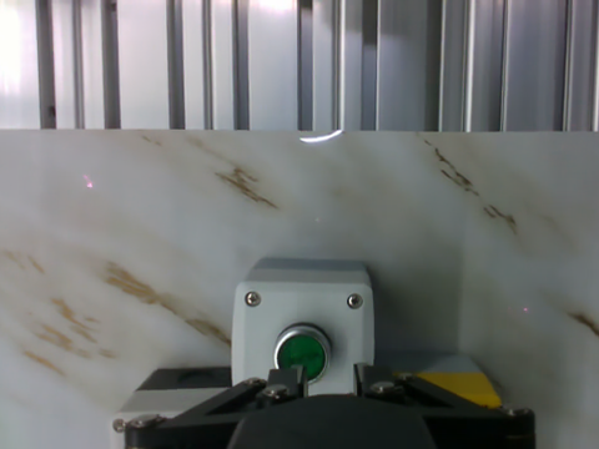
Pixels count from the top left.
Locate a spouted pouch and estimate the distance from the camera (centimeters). There isn't a spouted pouch in this view.
Please estimate how far the spot at column 573, row 109 lies from the spot at column 107, row 23. 29.5 cm
From where this photo was taken, how far away is the spot at column 384, row 261? 36.2 cm
What's the distance from my viewpoint to the grey box at column 301, row 353? 27.7 cm
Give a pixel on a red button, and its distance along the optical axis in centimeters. I can't tell, because I don't see any red button.
